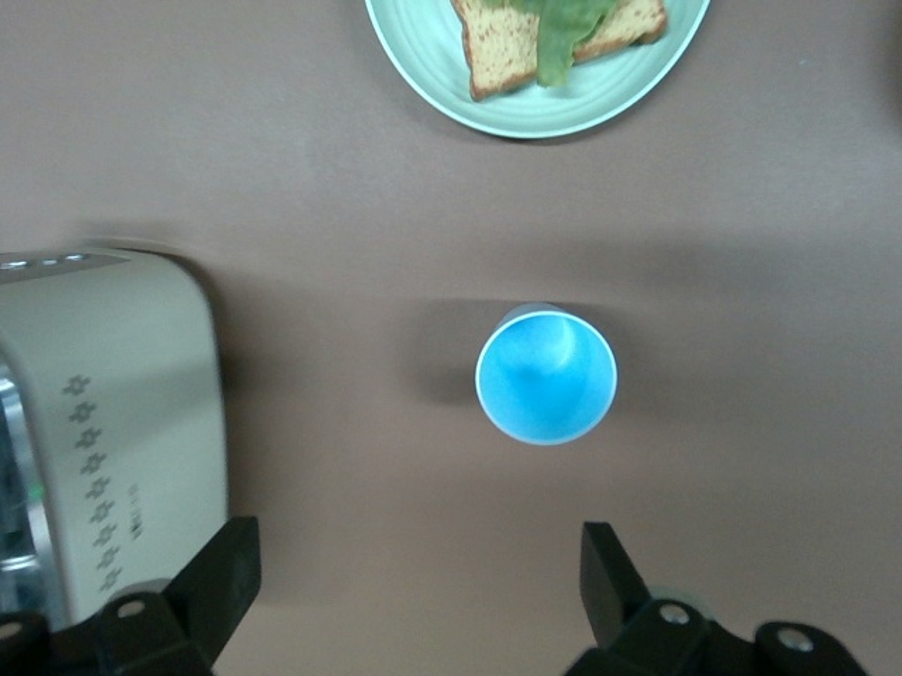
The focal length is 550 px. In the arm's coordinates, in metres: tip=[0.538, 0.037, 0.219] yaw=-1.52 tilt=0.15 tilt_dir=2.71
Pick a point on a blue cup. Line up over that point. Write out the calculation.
Blue cup: at (546, 369)
Where the gripper would land: (463, 361)
Gap right in the picture ≈ 0.058 m
Gap up in the picture ≈ -0.005 m
Picture right, in the arm's axes = (cos(yaw), sin(yaw)) = (cos(-1.52), sin(-1.52)) = (0.051, -0.999)
Picture up, in the arm's axes = (-sin(yaw), cos(yaw)) = (0.999, 0.051)
Move = gap right · picture right + gap up · picture up = 0.058 · (0.051, -0.999) + (-0.005) · (0.999, 0.051) = (-0.002, -0.058) m
Goal = tip + move = (0.538, 0.037) + (-0.002, -0.058) = (0.536, -0.021) m
Length of the move = √((-0.002)² + (-0.058)²) = 0.058 m
Lined up before the move (within 0.02 m)? 0.058 ≥ 0.02, so no
